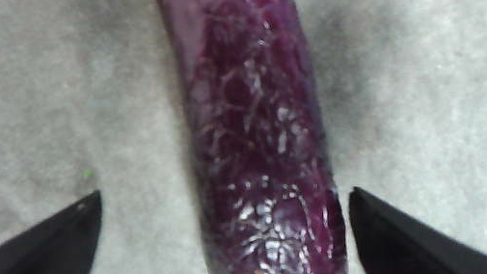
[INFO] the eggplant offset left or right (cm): right: 0.7
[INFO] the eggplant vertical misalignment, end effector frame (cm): up: 2.7
